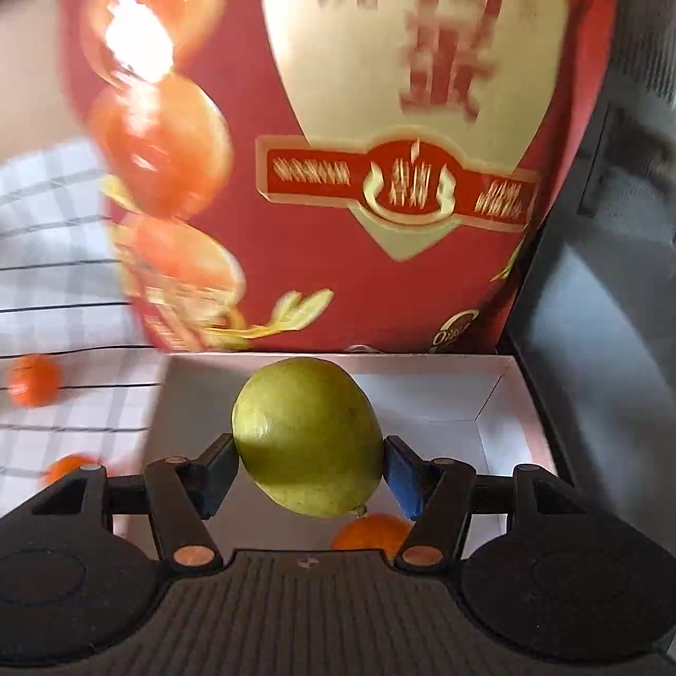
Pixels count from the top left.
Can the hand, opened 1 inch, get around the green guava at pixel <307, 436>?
No
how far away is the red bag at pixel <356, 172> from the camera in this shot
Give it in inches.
5.5 inches
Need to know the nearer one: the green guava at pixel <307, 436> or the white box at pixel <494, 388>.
The green guava
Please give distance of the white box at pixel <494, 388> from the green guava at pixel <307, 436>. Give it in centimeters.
15.3 centimeters
